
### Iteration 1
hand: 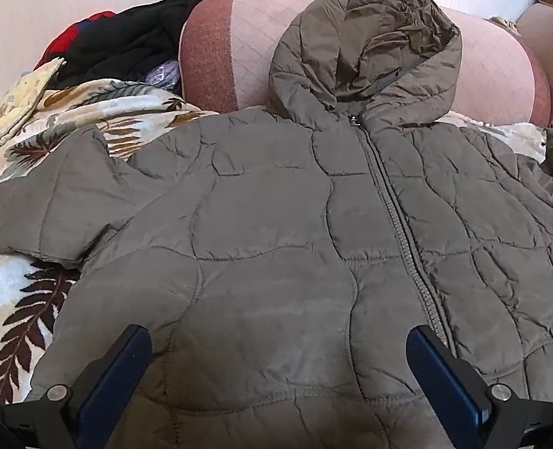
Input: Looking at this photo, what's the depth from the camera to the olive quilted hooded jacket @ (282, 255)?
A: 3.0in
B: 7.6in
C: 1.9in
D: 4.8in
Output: B: 7.6in
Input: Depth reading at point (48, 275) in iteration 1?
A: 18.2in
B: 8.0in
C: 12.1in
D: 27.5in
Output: B: 8.0in
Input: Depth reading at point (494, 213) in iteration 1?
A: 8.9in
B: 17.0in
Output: A: 8.9in

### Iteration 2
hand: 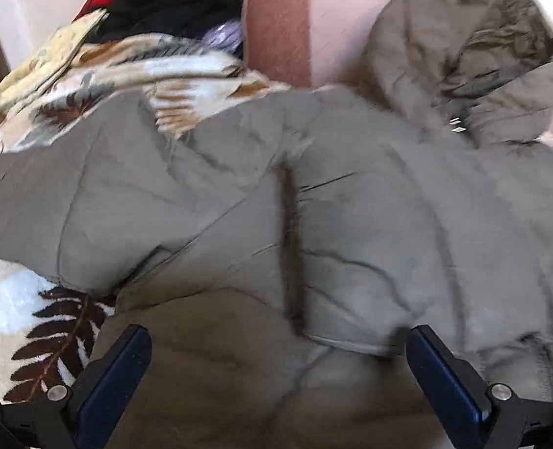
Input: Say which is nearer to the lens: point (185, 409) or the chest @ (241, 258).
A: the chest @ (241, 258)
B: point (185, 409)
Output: B: point (185, 409)
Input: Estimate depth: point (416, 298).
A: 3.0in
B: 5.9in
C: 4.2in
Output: C: 4.2in

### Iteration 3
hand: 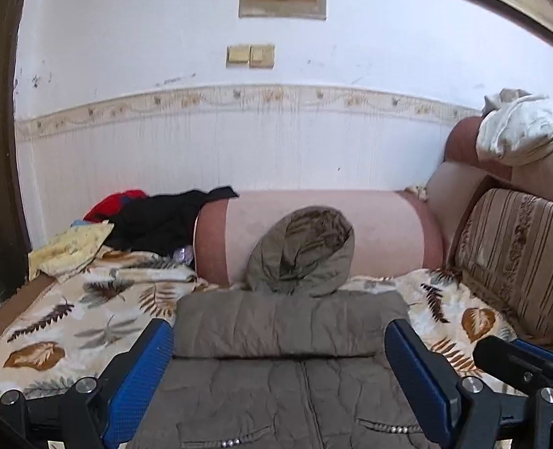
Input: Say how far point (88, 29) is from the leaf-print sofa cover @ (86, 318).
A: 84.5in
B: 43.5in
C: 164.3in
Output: B: 43.5in
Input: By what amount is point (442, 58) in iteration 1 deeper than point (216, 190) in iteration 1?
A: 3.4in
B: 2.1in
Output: A: 3.4in
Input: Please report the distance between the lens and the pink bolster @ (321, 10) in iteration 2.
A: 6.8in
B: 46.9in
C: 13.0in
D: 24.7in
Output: C: 13.0in

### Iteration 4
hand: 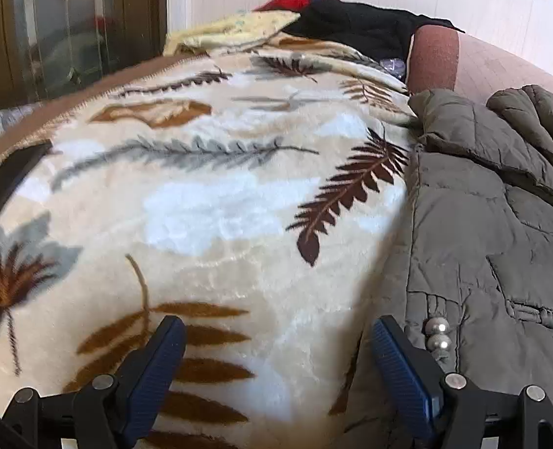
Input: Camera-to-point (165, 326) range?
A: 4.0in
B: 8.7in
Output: A: 4.0in
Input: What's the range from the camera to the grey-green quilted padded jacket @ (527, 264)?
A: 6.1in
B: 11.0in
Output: A: 6.1in
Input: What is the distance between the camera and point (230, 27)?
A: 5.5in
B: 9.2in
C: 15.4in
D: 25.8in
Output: D: 25.8in
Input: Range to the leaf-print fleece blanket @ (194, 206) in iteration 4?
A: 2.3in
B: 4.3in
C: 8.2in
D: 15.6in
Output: C: 8.2in
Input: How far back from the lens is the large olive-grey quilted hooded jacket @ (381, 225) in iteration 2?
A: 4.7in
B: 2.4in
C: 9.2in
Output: A: 4.7in
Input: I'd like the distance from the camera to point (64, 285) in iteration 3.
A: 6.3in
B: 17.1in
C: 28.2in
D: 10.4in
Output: C: 28.2in
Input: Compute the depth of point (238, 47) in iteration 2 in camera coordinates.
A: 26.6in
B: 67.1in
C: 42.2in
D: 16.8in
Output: D: 16.8in
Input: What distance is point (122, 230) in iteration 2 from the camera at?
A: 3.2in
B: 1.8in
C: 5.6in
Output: C: 5.6in
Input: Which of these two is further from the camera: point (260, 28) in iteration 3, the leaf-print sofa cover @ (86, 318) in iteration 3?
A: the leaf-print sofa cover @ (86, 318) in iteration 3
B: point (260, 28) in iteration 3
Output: B: point (260, 28) in iteration 3
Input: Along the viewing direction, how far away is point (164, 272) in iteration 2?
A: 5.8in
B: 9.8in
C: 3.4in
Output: A: 5.8in
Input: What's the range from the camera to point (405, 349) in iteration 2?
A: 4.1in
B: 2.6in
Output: A: 4.1in
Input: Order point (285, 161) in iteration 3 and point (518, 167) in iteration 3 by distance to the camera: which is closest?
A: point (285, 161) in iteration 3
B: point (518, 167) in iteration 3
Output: B: point (518, 167) in iteration 3
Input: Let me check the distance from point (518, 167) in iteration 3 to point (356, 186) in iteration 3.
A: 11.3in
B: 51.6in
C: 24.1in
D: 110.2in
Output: C: 24.1in
